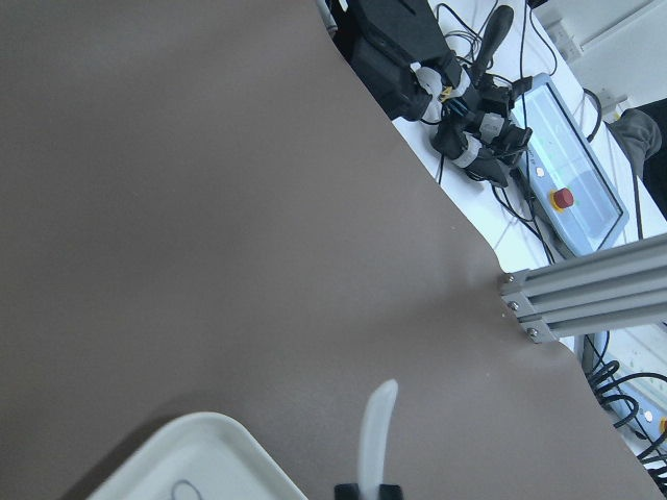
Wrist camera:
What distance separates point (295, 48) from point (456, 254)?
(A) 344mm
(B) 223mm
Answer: B
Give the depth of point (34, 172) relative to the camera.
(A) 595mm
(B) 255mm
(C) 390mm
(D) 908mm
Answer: B
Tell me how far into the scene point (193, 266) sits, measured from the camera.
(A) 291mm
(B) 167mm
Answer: A
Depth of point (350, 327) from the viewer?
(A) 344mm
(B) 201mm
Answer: A
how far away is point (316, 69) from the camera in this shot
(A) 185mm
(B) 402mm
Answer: B
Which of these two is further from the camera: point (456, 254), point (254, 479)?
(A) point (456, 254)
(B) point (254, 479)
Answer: A
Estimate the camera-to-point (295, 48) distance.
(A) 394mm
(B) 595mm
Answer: A
